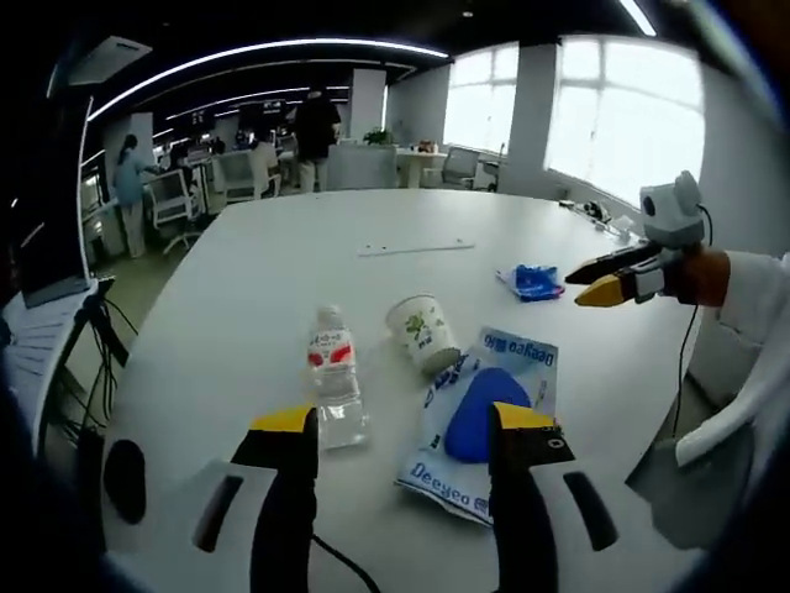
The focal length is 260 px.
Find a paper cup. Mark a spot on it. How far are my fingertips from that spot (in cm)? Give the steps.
Where the fingertips would meet: pixel (397, 395), depth ~ 12.4 cm
Paper cup: pixel (417, 324), depth ~ 29.4 cm
Ahead = object depth - fingertip depth = 29.4 - 12.4 = 17.0 cm
Right of the fingertips ~ 1.9 cm
Down from the fingertips ~ -1.7 cm
Total distance = sqrt(ahead**2 + right**2 + down**2) = sqrt(17.0**2 + 1.9**2 + (-1.7)**2) = 17.2 cm
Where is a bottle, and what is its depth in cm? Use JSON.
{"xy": [330, 351], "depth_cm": 24.8}
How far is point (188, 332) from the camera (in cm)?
30.2
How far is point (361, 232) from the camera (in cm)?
63.4
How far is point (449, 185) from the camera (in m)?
2.968
